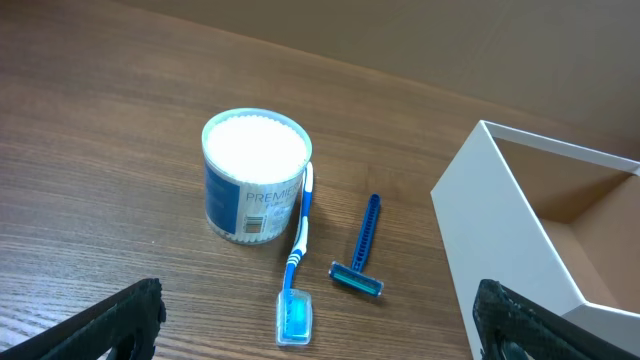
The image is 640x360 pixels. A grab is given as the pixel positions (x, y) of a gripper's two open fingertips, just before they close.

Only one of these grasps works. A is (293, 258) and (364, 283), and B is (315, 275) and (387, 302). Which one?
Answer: B

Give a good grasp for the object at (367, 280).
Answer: [[309, 268], [394, 304]]

